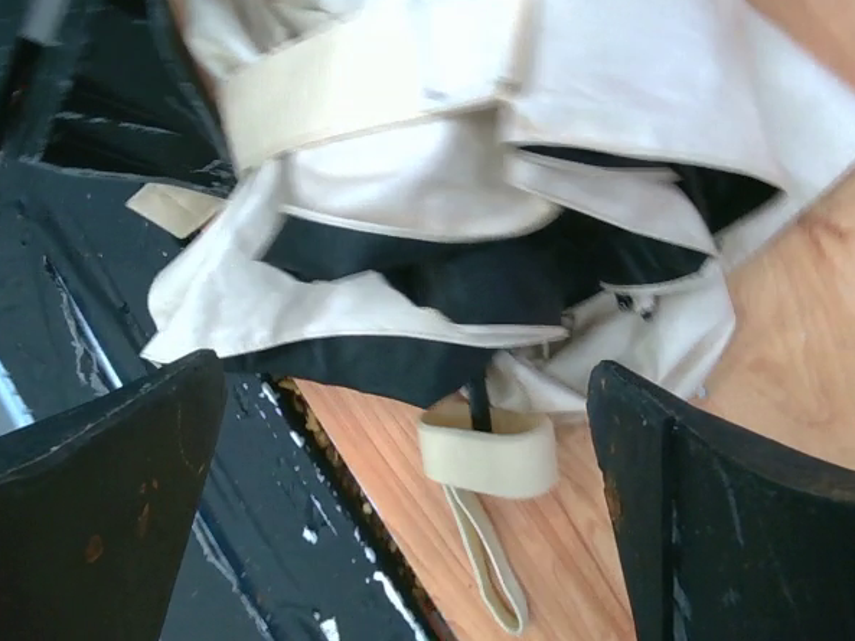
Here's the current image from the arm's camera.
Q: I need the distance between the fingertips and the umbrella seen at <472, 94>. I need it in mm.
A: roughly 66 millimeters
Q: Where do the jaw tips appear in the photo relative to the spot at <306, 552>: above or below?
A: above
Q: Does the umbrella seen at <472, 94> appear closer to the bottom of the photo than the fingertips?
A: no
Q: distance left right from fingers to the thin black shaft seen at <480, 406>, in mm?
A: 24 millimeters right
